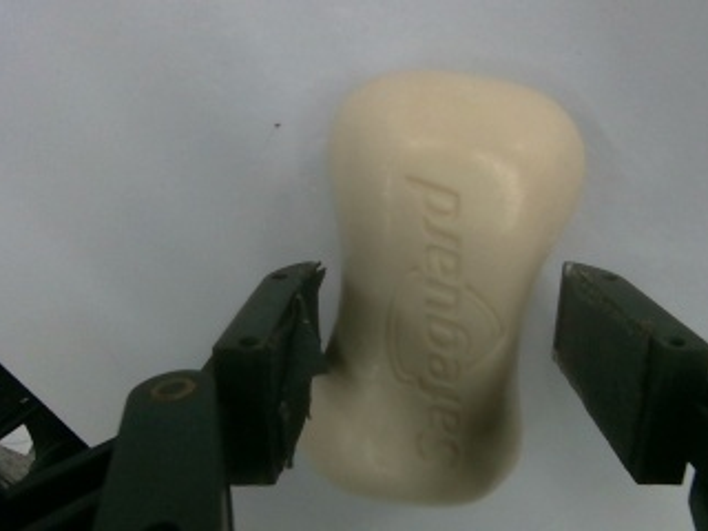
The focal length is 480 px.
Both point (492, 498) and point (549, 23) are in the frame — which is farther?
point (492, 498)

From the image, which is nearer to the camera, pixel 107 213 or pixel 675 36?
pixel 675 36

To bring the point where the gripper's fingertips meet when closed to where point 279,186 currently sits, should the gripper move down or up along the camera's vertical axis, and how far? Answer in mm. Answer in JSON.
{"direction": "up", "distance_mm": 26}

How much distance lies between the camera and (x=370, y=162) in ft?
0.310

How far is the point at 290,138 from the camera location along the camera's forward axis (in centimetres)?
11.7

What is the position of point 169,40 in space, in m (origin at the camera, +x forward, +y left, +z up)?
(0.113, 0.042, 0.051)

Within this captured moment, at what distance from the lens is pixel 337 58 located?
11.1 centimetres

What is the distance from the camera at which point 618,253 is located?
0.119m

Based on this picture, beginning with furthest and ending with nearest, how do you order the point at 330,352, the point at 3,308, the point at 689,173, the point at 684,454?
the point at 3,308
the point at 689,173
the point at 330,352
the point at 684,454

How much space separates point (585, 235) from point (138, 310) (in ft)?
0.389

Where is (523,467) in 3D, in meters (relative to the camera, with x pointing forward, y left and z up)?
(0.139, -0.051, -0.060)

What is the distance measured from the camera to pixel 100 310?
134 mm

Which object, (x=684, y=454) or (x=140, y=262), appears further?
(x=140, y=262)

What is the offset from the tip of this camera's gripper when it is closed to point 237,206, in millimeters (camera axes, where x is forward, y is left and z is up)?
(12, 47, 21)

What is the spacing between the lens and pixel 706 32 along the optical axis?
10.3cm

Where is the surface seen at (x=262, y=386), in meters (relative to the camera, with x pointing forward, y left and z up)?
(0.069, 0.013, -0.017)

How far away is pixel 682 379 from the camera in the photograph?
65 mm

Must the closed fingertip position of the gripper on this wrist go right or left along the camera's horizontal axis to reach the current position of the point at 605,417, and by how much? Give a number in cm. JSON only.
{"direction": "right", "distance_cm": 2.5}

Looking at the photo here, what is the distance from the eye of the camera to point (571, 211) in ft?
0.367

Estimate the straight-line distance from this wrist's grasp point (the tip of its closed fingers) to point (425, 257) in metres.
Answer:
0.018

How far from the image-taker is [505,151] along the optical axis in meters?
0.091

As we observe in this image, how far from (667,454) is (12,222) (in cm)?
15.1

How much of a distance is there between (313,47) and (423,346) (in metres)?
0.073

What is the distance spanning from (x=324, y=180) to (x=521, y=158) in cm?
4.8

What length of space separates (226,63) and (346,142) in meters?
0.048

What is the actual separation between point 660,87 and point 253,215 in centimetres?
10.3

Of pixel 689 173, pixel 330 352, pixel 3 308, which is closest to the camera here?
pixel 330 352
